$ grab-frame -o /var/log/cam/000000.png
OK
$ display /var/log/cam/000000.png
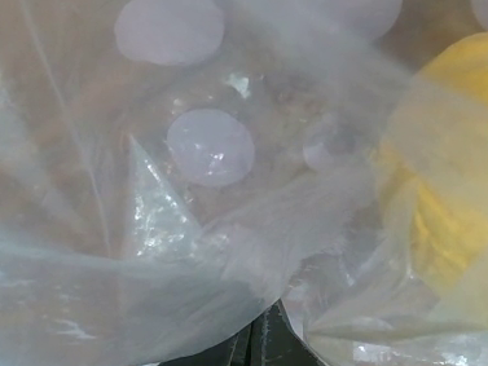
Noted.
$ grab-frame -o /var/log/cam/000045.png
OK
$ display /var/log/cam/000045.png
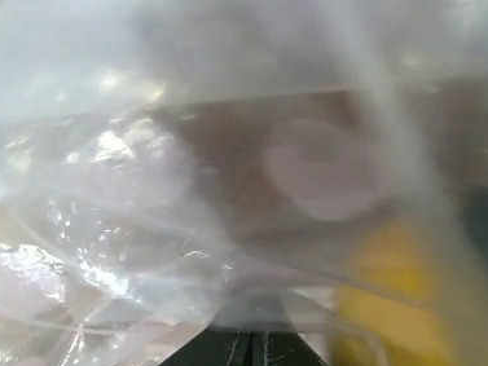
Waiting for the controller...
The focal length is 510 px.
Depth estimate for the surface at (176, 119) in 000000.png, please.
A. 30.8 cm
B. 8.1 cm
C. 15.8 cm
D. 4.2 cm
C
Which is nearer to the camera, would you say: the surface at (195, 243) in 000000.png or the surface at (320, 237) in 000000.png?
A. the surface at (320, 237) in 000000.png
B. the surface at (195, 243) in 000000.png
A
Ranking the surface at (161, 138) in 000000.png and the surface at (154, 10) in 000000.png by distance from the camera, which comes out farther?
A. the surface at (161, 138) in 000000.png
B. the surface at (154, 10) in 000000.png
A
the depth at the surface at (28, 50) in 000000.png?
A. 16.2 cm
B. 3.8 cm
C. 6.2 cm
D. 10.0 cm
A
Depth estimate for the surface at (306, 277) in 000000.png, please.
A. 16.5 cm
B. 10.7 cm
A
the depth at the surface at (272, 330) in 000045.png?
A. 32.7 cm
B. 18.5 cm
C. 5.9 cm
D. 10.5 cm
D
